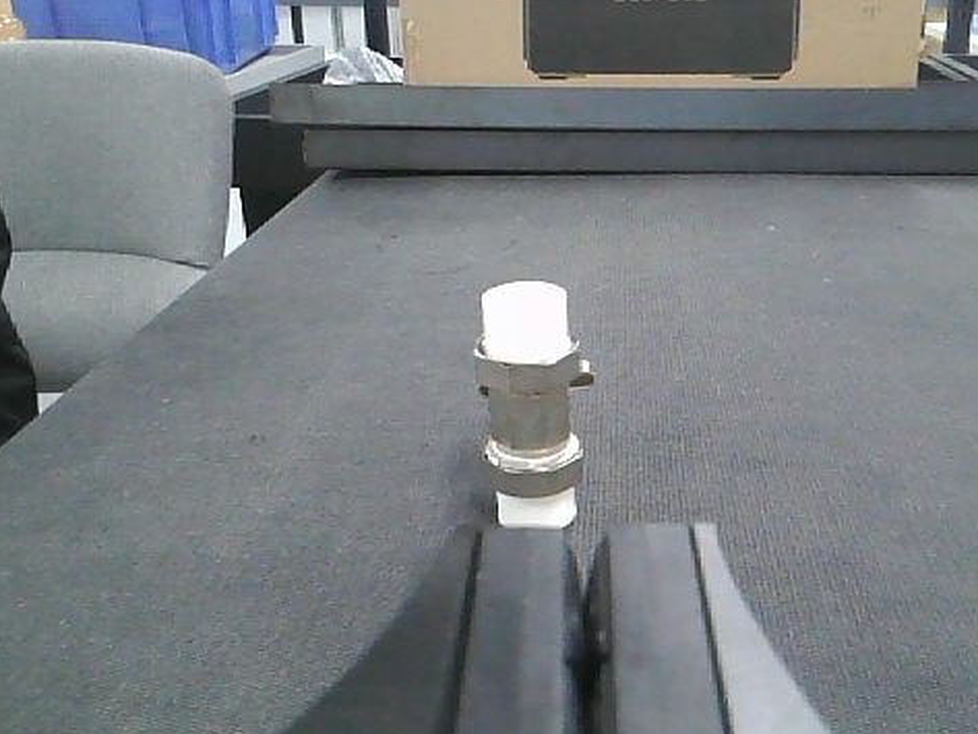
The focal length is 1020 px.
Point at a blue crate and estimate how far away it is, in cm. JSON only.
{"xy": [133, 1], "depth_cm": 143.5}
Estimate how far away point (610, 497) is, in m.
0.417
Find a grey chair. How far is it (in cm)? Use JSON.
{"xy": [81, 182], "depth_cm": 115.2}
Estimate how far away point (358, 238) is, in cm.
75.6
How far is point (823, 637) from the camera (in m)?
0.338
